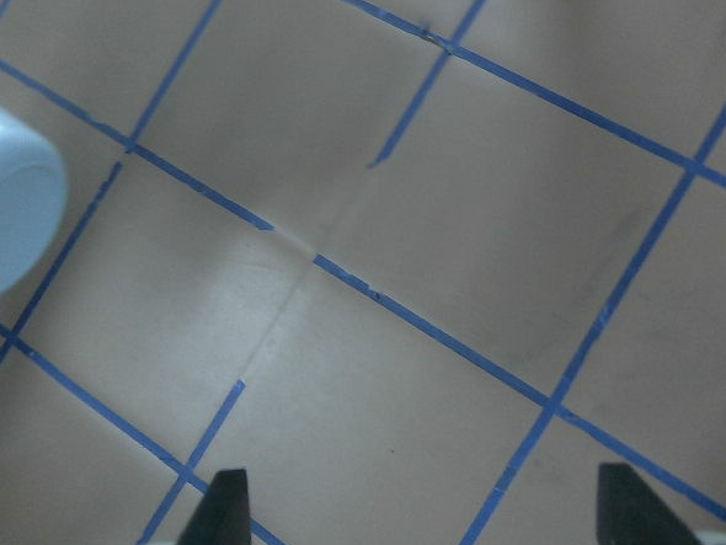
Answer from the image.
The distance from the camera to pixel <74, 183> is 61 centimeters.
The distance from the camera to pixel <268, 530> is 52 centimeters.
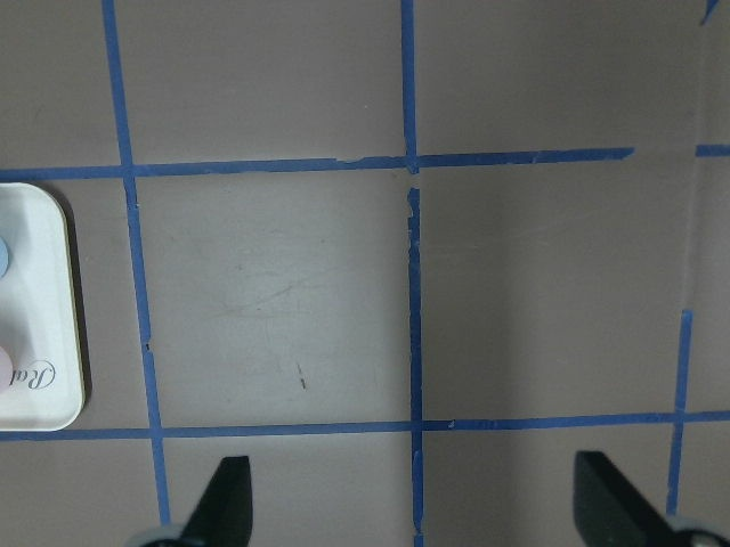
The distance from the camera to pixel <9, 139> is 44 centimeters.
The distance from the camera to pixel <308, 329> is 47 centimeters.
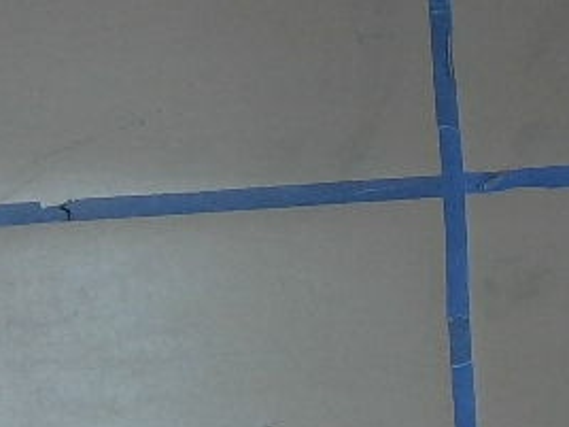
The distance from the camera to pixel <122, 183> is 46 centimeters.
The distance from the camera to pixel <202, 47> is 45 centimeters.
